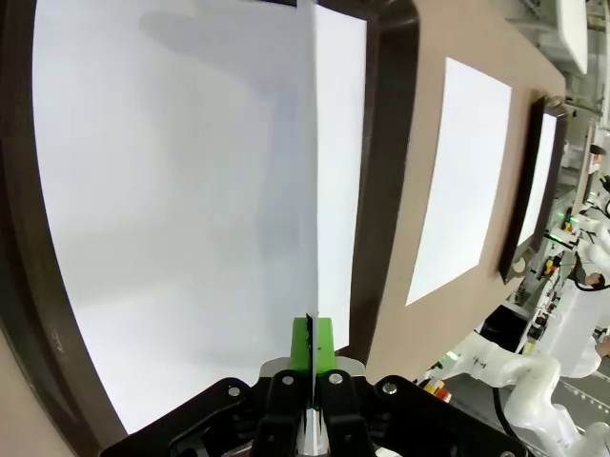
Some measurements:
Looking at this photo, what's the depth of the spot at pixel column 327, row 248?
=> 10.9 inches.
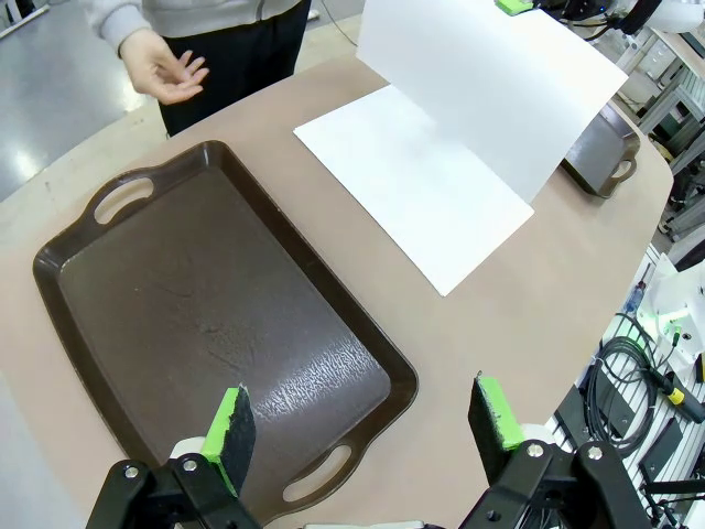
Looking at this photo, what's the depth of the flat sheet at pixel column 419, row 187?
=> 20.5 inches.
